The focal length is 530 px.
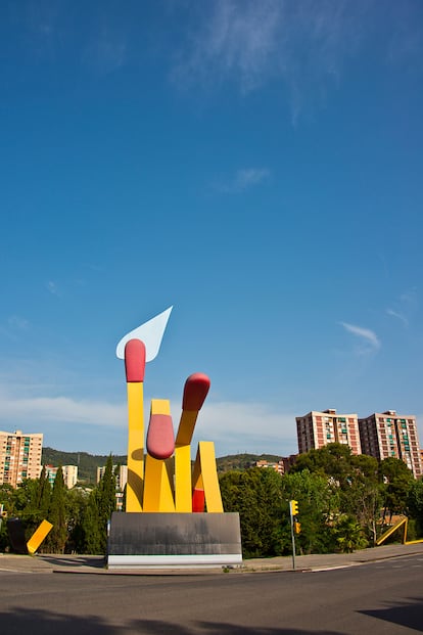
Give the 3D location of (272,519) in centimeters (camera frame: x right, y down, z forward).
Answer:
(442, 1470, 3878)

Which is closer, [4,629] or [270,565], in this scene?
[4,629]

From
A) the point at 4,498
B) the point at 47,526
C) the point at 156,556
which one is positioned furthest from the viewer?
the point at 4,498

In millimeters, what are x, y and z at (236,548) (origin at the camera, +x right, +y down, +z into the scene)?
(1088, 10037, 23203)

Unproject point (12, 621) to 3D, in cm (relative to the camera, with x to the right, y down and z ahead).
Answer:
(-334, 509, 896)

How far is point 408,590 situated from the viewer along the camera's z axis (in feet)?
45.0

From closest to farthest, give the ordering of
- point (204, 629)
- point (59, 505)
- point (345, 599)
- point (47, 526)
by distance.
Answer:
point (204, 629)
point (345, 599)
point (47, 526)
point (59, 505)

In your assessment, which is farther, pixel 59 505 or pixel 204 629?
pixel 59 505

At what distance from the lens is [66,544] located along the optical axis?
48.1 m

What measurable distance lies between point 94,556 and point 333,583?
24.5 metres

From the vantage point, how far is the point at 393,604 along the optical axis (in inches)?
436

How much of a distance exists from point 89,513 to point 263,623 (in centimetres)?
3973

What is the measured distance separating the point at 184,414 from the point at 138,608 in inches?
532

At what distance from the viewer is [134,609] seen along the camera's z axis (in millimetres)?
10195

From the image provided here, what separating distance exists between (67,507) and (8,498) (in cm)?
1002

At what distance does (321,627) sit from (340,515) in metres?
39.0

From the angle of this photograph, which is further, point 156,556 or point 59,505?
point 59,505

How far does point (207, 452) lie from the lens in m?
25.9

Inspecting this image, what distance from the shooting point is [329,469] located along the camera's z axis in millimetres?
68625

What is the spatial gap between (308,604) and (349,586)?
445 centimetres

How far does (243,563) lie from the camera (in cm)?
2608

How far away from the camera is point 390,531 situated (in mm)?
43500

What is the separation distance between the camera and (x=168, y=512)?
22812 mm
